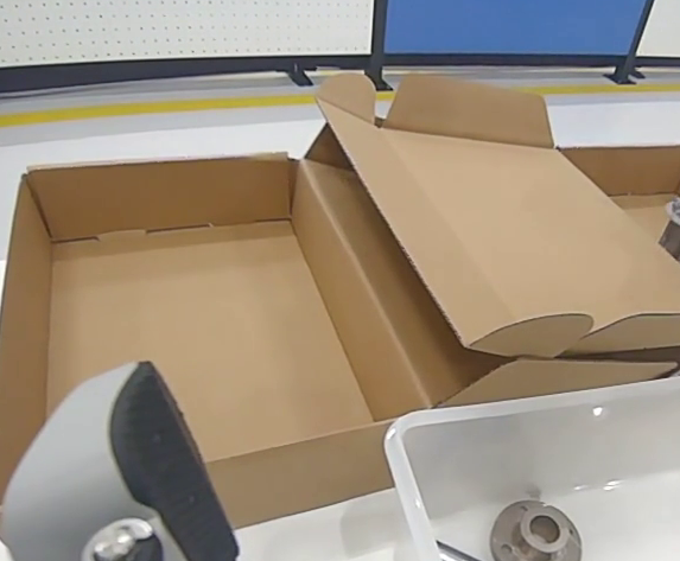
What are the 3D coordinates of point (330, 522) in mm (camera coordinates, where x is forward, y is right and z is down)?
(338, -7, 150)

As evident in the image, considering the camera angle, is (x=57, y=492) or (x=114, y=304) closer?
(x=57, y=492)

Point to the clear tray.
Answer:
(616, 393)

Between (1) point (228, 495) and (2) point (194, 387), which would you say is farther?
(2) point (194, 387)

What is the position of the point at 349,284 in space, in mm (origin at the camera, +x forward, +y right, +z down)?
(442, 8, 3)

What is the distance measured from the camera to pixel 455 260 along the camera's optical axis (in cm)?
37.3

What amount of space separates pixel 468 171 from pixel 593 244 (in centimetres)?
13.1

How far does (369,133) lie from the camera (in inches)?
20.44

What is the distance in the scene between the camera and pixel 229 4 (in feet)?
6.530

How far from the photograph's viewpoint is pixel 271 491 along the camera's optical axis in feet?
1.039

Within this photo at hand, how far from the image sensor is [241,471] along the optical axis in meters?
0.297

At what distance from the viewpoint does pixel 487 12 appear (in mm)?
2281

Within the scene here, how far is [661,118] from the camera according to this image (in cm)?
250.0

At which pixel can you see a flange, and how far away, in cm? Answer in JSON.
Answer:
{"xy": [540, 536], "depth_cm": 31.2}

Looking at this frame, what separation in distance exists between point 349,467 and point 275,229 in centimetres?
31.1

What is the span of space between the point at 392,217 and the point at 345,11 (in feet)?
6.315

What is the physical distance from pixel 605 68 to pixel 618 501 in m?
2.919

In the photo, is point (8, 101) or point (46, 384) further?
point (8, 101)

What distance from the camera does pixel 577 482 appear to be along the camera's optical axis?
353 millimetres
